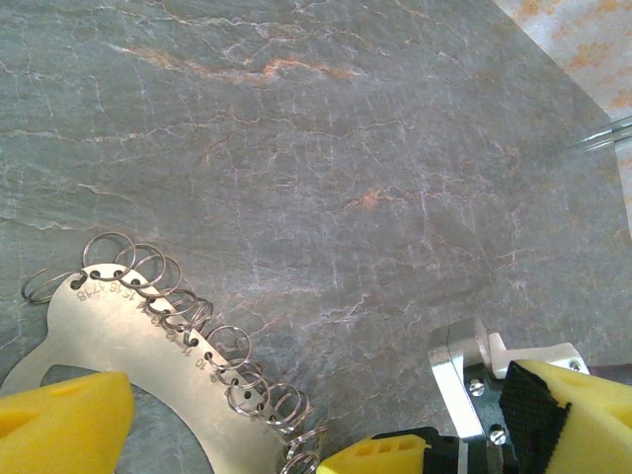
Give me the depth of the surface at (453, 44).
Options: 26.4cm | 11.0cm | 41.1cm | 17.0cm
41.1cm

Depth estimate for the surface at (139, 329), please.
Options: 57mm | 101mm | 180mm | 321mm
180mm

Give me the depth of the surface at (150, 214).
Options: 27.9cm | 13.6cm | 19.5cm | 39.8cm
19.5cm

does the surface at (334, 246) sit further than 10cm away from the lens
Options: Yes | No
Yes

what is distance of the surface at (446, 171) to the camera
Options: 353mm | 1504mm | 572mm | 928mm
353mm

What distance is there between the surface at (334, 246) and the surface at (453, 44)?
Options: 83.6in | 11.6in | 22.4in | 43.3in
11.6in

